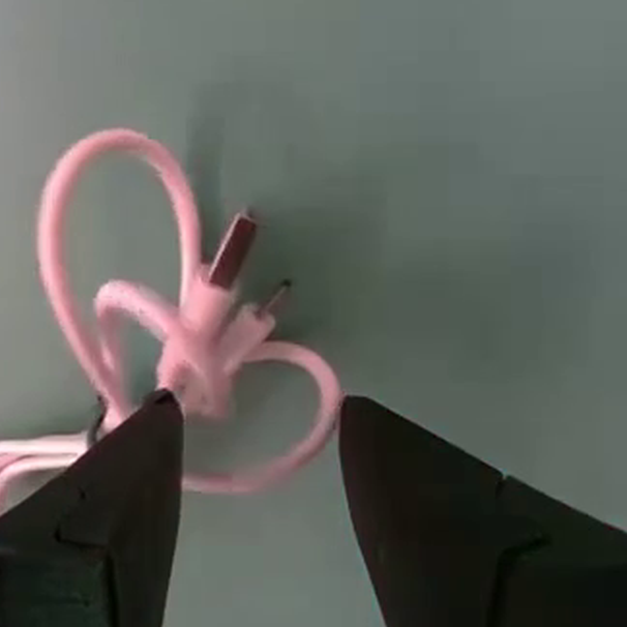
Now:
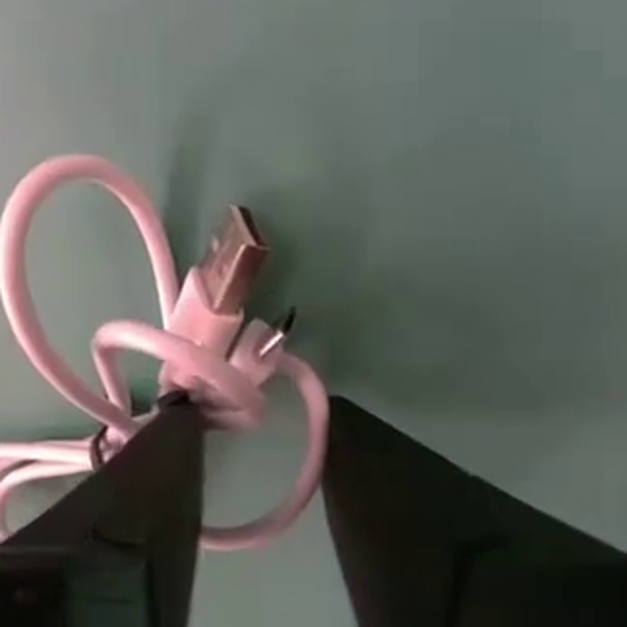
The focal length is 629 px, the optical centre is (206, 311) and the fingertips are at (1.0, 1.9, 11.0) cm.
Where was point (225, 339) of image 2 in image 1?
[219, 314]
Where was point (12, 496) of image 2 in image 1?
[8, 490]
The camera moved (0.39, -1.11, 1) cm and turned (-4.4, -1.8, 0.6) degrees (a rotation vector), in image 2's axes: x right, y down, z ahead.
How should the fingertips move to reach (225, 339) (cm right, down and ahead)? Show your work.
Same point in image 1: (219, 314)
Lens distortion: small
With the camera's turn undone = (219, 314) rotated by (4.4, 1.8, -0.6) degrees = (239, 265)
Disparity in y = 265 − 339 = -74 px
Pixels from centre = 265 − 311 = -46 px
Depth = (focal length × move down − pixels from centre × move ahead) ÷ disparity = (629 × (-1.11) − (-46) × 1) ÷ (-74) = (-698.19 − (-46)) ÷ (-74) = -652.19 ÷ (-74) = 8.8 cm
Right of the camera = (x − centre x) × depth ÷ focal length = (225 − 206) × 8.8 ÷ 629 = 0.3 cm
Down from the camera = (y − centre y) × depth ÷ focal length = (339 − 311) × 8.8 ÷ 629 = 0.4 cm
Offset = (right, down, depth) − fingertips = (0.3, 0.4, 8.8) − (1.0, 1.9, 11.0) = (-0.7, -1.5, -2.2) cm
Is that point where the fingertips would close? no
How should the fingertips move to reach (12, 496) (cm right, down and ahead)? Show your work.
Same point in image 1: (8, 490)
Lens distortion: small
With the camera's turn undone = (8, 490) rotated by (4.4, 1.8, -0.6) degrees = (35, 439)
Disparity in y = 439 − 496 = -57 px
Pixels from centre = 439 − 311 = 128 px
Depth = (focal length × move down − pixels from centre × move ahead) ÷ disparity = (629 × (-1.11) − 128 × 1) ÷ (-57) = (-698.19 − 128) ÷ (-57) = -826.19 ÷ (-57) = 14.5 cm
Right of the camera = (x − centre x) × depth ÷ focal length = (12 − 206) × 14.5 ÷ 629 = -4.5 cm
Down from the camera = (y − centre y) × depth ÷ focal length = (496 − 311) × 14.5 ÷ 629 = 4.3 cm
Offset = (right, down, depth) − fingertips = (-4.5, 4.3, 14.5) − (1.0, 1.9, 11.0) = (-5.5, 2.4, 3.5) cm
Is that point where the fingertips would close? no
